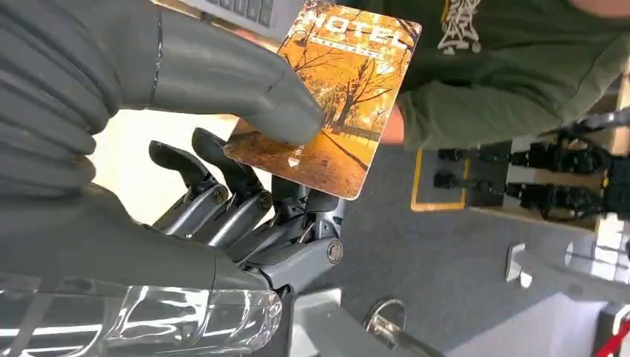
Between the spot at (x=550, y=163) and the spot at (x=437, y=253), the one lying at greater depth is the spot at (x=437, y=253).
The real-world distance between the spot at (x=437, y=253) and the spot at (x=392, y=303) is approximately 0.5 m.
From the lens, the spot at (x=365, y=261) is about 1.7 m away.
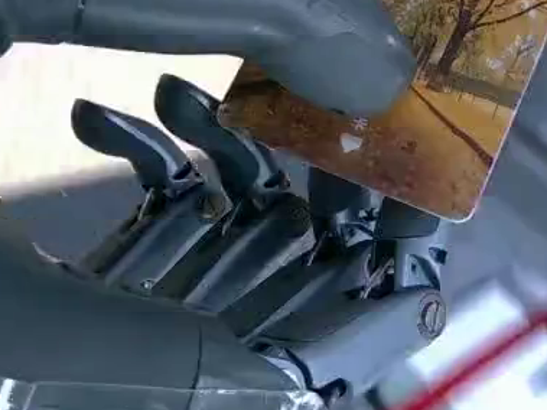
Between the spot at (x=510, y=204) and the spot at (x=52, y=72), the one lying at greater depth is the spot at (x=510, y=204).
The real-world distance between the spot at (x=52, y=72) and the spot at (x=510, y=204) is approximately 1.2 m.
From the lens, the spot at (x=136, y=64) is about 0.4 m away.
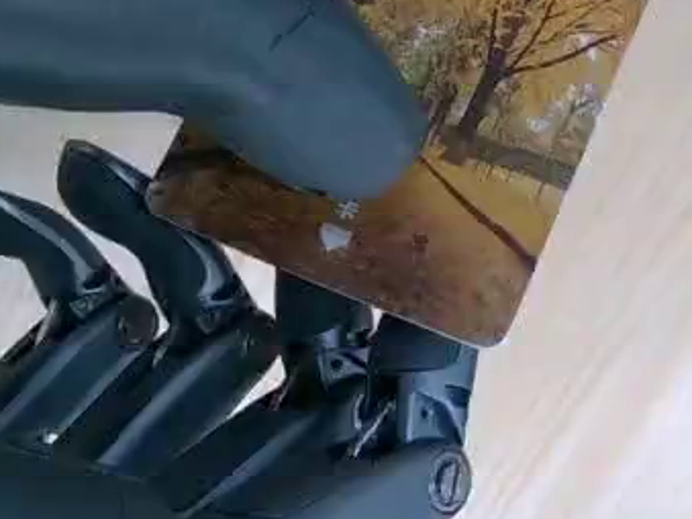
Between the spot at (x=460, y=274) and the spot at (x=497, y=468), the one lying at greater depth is the spot at (x=497, y=468).
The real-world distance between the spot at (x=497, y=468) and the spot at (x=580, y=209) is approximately 0.1 m.
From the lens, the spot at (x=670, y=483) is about 0.3 m away.
